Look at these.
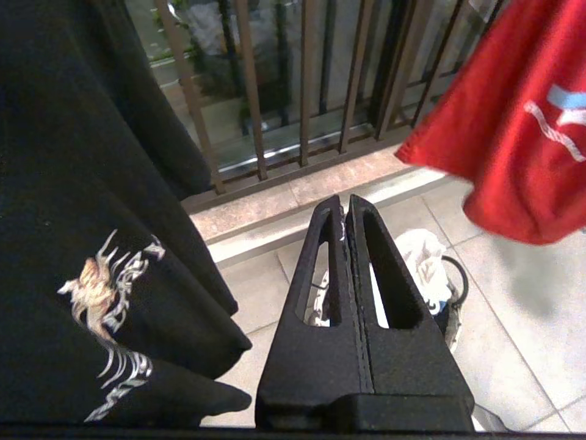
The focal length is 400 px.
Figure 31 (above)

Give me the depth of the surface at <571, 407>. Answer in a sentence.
It's roughly 1.17 meters from the lens.
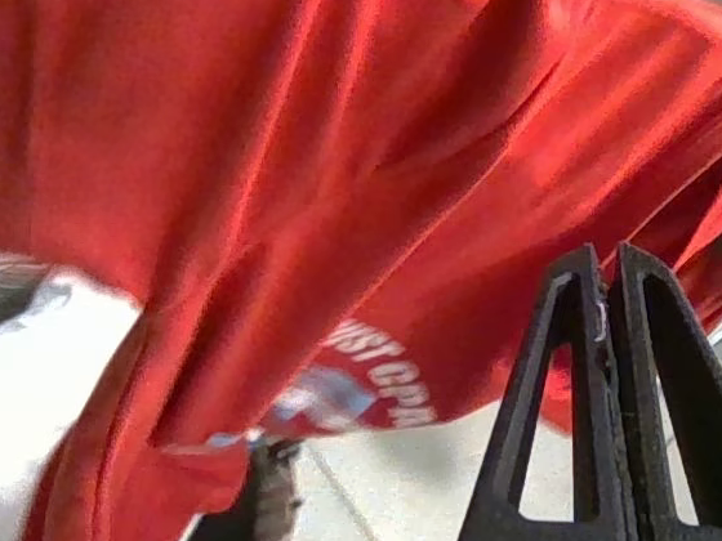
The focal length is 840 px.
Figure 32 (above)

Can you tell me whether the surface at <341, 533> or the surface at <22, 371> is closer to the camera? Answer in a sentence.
The surface at <22, 371> is nearer the lens.
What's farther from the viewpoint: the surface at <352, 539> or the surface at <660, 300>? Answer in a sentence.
The surface at <352, 539> sits farther back.
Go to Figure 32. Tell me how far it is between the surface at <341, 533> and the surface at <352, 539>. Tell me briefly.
Roughly 0.02 meters in a straight line.
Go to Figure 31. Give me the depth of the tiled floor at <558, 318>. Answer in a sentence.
It's about 1.28 meters away.
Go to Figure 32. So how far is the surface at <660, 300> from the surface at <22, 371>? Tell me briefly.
Estimated: 0.62 meters.
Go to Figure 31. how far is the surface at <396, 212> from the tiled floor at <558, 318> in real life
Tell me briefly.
roughly 0.65 meters
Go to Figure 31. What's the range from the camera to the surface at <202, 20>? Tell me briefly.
0.71 meters or so.
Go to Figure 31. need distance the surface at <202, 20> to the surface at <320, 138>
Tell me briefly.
Roughly 0.54 meters in a straight line.
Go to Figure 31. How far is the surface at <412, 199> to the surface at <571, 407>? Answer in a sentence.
That's roughly 0.83 meters.
